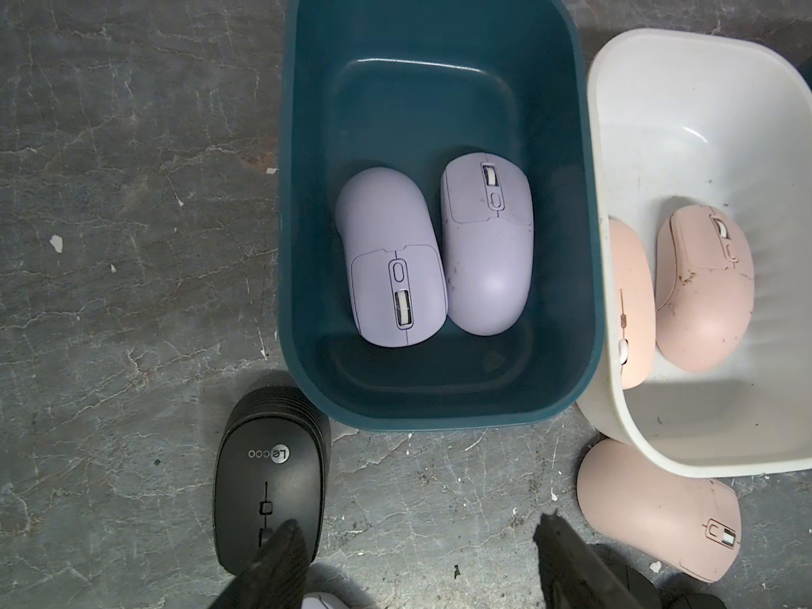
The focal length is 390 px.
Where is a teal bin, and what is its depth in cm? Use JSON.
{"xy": [414, 84], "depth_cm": 27.2}
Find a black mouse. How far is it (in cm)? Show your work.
Location: (273, 453)
Edges: (216, 475), (325, 487)
Size in pixels = √((325 − 216)² + (487 − 475)²) = 110 px
Physical size ≈ 5.7 cm
Distance = focal length × physical size ÷ size in pixels = 390 × 5.7 ÷ 110 = 20.2 cm
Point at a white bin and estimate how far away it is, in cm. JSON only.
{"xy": [706, 123], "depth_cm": 28.7}
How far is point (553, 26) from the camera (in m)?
0.231
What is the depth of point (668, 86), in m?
0.267
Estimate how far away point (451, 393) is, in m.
0.245
